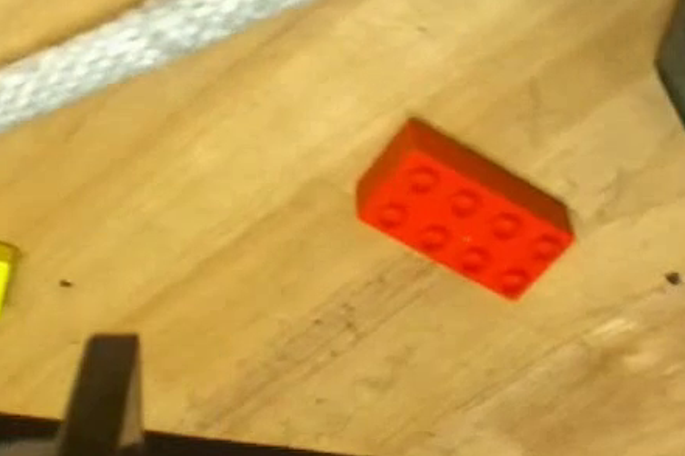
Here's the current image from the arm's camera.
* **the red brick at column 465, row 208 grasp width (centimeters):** 3.7
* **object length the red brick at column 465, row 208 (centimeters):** 6.7
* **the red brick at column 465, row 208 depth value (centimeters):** 35.6
